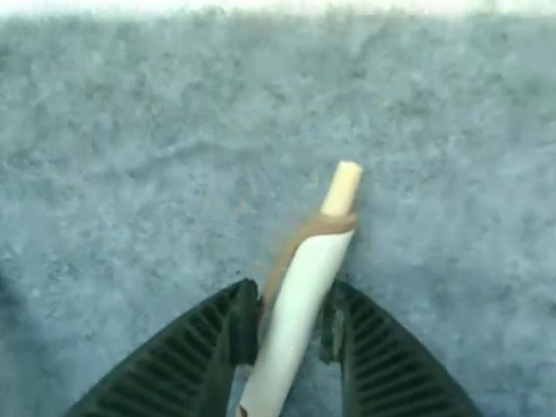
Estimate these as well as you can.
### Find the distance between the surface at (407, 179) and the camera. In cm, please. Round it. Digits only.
12

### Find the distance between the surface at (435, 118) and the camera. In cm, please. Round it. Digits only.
12

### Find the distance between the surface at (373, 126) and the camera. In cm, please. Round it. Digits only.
12

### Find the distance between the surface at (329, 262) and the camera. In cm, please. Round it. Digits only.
12

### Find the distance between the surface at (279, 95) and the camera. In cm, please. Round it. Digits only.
12

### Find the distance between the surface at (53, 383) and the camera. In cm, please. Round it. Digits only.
16

